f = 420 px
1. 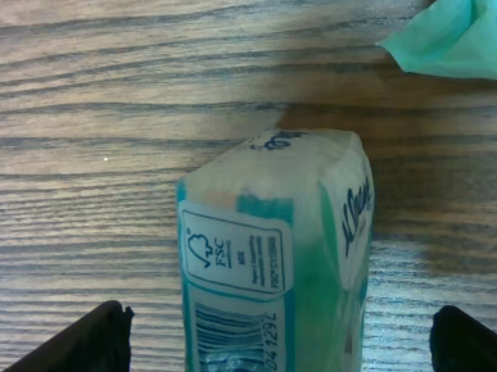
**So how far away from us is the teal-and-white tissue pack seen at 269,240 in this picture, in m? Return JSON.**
{"value_m": 0.063}

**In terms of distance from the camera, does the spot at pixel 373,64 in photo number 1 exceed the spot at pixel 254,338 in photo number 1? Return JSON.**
{"value": true}

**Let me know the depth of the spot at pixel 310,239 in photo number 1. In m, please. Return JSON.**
{"value_m": 0.064}

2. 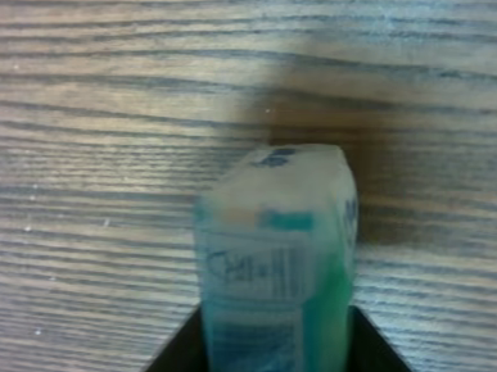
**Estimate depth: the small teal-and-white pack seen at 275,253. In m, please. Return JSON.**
{"value_m": 0.067}

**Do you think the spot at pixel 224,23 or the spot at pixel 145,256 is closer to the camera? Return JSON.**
{"value": "spot at pixel 224,23"}

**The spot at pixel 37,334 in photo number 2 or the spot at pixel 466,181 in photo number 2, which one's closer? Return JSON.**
{"value": "spot at pixel 466,181 in photo number 2"}

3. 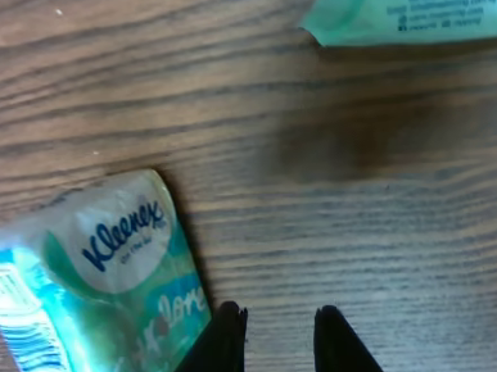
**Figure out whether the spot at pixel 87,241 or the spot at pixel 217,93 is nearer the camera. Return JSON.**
{"value": "spot at pixel 87,241"}

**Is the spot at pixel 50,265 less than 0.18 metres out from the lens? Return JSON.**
{"value": true}

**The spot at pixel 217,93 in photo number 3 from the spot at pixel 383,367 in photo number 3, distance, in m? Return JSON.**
{"value_m": 0.108}

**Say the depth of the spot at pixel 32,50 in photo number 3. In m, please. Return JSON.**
{"value_m": 0.135}

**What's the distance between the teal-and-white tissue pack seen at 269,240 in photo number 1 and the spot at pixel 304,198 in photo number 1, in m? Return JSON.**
{"value_m": 0.008}

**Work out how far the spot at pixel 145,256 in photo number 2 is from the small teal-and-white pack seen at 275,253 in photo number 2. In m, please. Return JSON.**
{"value_m": 0.079}

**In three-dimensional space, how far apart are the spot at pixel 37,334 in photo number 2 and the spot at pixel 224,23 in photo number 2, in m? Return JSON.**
{"value_m": 0.122}

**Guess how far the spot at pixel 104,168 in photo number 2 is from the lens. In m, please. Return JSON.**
{"value_m": 0.132}

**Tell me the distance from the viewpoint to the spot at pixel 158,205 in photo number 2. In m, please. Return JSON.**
{"value_m": 0.130}

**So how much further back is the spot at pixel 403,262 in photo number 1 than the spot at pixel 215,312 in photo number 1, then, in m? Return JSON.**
{"value_m": 0.039}

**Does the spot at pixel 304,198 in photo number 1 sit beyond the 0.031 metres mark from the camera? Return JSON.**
{"value": true}

